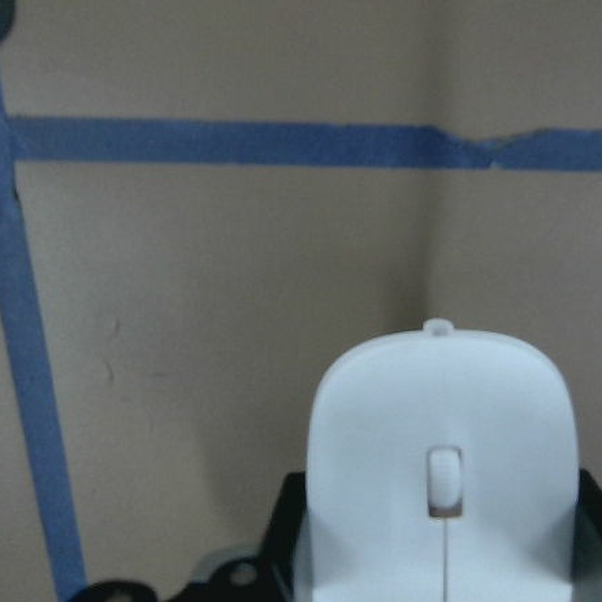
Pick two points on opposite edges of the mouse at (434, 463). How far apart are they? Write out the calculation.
Actual size ≈ 5.5 cm
Edge pixels: (307, 456), (577, 471)
Apparent size = √((577 - 307)² + (471 - 456)²) = 270 px
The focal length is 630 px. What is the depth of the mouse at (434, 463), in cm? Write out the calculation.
Depth = focal length × actual size / apparent size = 630 × 5.5 / 270 = 12.8 cm
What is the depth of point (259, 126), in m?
0.16
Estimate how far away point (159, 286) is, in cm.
17.2
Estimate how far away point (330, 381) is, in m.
0.13
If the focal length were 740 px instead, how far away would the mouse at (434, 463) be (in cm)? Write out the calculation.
Depth = focal length × actual size / apparent size = 740 × 5.5 / 270 = 15.1 cm
